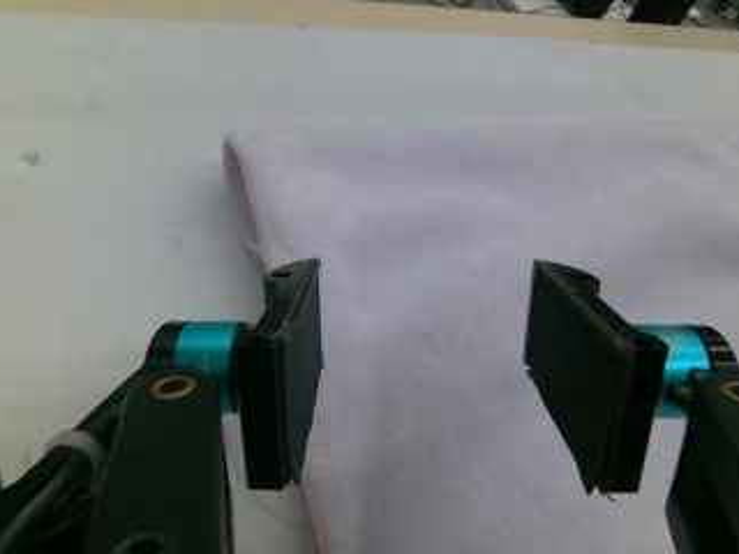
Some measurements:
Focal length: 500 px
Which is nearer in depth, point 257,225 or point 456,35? From the camera's viewpoint, the closer of point 257,225 and point 456,35 is point 257,225.
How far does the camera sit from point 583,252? Measured from the camera, point 583,252 is 7.7 in away.
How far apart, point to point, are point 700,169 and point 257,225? The vector from point 700,169 to point 257,225 has a length of 9.0 in.
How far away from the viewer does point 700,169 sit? From the look of it, point 700,169 is 9.9 in from the camera.
